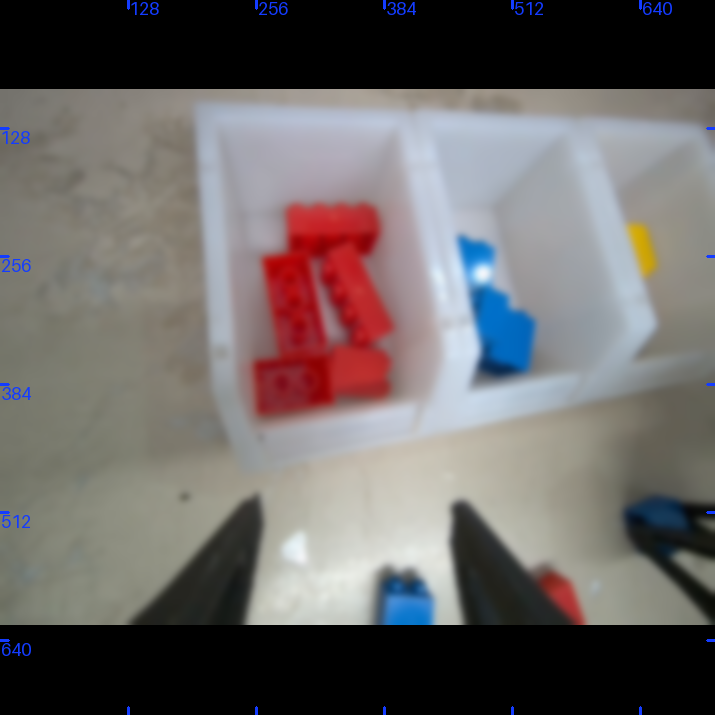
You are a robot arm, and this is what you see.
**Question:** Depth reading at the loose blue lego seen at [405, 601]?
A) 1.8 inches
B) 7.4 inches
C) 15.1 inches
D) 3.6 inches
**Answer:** B

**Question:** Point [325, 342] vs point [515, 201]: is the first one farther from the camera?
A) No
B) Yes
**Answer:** A

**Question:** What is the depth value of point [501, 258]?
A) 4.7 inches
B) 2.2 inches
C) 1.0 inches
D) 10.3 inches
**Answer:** D

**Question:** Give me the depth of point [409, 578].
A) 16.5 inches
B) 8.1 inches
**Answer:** B

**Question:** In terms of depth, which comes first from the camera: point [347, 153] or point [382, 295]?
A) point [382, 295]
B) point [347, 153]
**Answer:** B

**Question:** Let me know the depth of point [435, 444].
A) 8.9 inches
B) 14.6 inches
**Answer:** A

